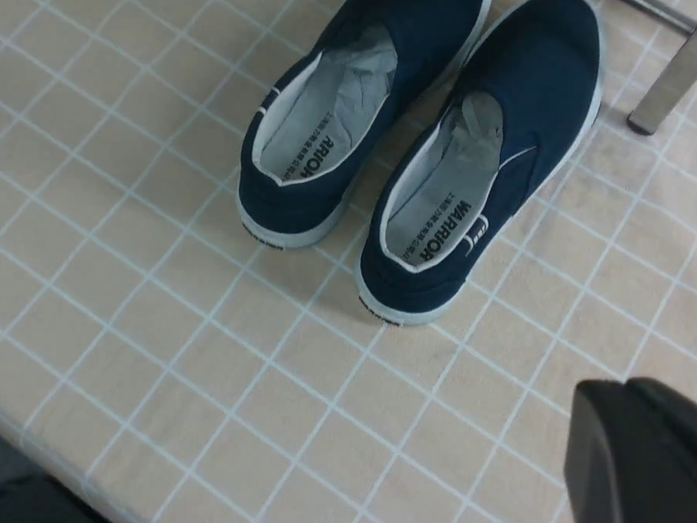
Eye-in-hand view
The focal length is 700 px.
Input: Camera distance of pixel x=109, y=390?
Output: 17.2 inches
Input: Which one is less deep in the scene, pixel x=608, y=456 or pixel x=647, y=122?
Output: pixel x=608, y=456
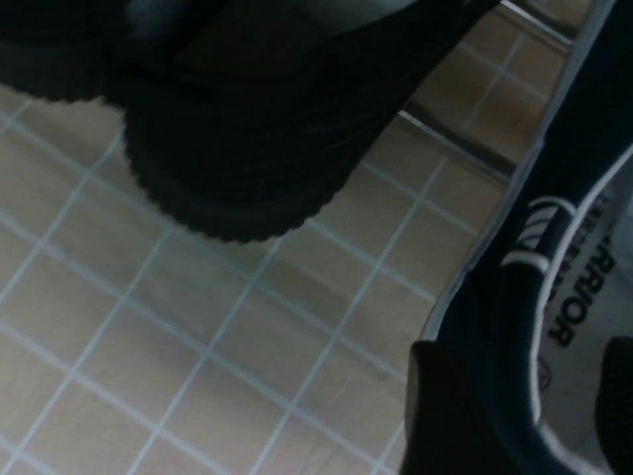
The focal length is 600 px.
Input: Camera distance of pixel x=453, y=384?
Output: 3.9 inches
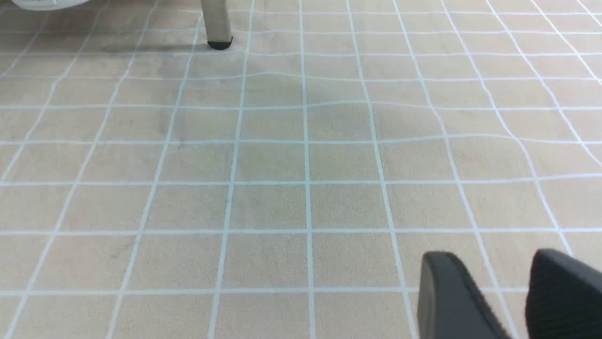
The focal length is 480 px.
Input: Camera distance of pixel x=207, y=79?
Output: 16.2 inches
